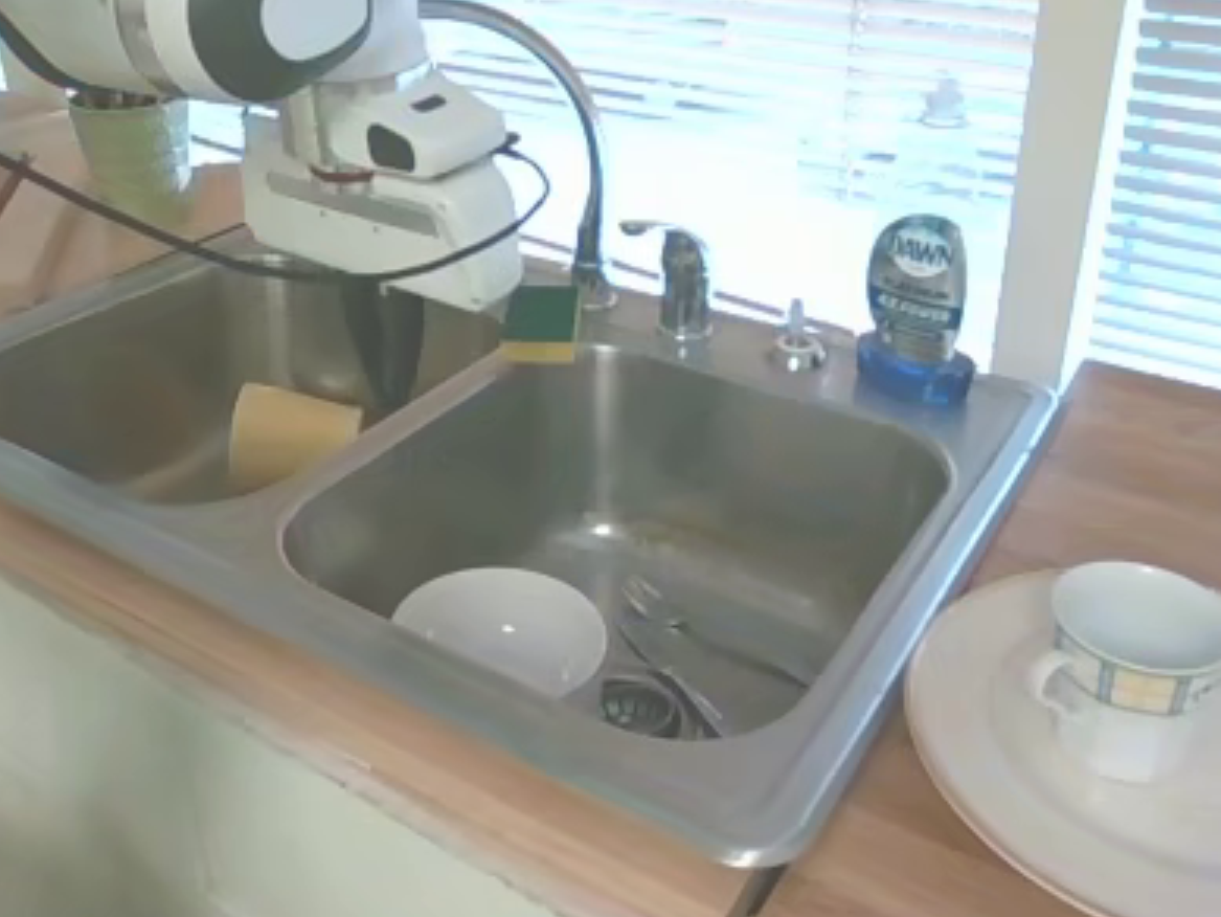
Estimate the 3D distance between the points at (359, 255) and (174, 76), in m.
0.178
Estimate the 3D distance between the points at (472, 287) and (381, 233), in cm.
7.1
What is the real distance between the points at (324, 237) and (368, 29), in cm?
16.6
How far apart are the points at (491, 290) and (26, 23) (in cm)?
26.7
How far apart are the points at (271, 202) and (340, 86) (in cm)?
13.3
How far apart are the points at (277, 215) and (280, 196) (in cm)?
1.5
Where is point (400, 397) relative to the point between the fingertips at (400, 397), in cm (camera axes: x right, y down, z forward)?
0.2, -0.1, -1.3
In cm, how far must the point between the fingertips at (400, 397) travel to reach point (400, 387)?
1.9
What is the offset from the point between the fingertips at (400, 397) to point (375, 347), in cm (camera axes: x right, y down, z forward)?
-1.3, -3.3, -2.4
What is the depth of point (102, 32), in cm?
58.3
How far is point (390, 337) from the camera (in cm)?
75.0
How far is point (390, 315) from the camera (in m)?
0.741
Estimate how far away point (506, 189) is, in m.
0.673
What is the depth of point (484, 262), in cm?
66.5
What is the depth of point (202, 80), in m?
0.569
